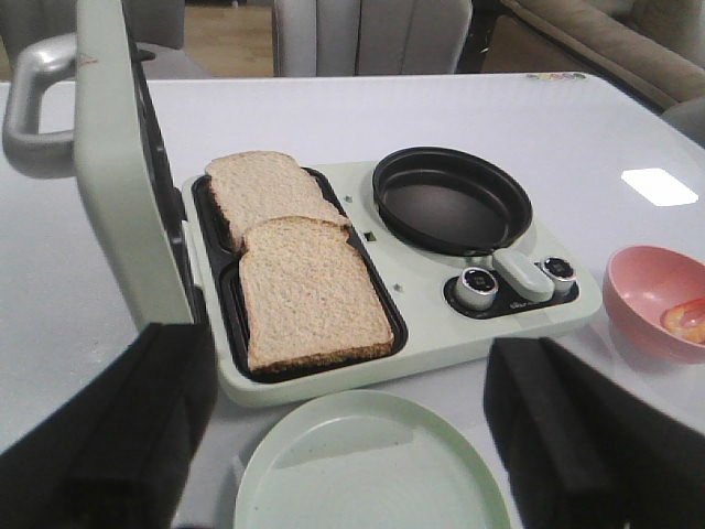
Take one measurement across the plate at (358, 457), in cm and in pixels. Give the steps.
Physical size: about 16.4 cm
Edges: (251, 459), (480, 459)
Size in pixels = 480 - 251 = 229 px
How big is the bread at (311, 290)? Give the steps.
Physical size: about 10.1 cm
Edges: (245, 299), (371, 282)
Size in pixels = sqrt((371 - 245)^2 + (299 - 282)^2) = 127 px
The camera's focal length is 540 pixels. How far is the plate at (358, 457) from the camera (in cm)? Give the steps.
Distance = focal length * physical size / size in pixels = 540 * 16.4 / 229 = 38.7 cm
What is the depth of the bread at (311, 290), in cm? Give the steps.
Distance = focal length * physical size / size in pixels = 540 * 10.1 / 127 = 42.9 cm
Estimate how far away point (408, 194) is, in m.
0.571
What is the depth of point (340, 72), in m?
1.370
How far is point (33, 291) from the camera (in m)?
0.477
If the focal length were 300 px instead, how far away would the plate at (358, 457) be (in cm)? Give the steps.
Distance = focal length * physical size / size in pixels = 300 * 16.4 / 229 = 21.5 cm
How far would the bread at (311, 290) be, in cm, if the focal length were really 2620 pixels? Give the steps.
Distance = focal length * physical size / size in pixels = 2620 * 10.1 / 127 = 208.4 cm
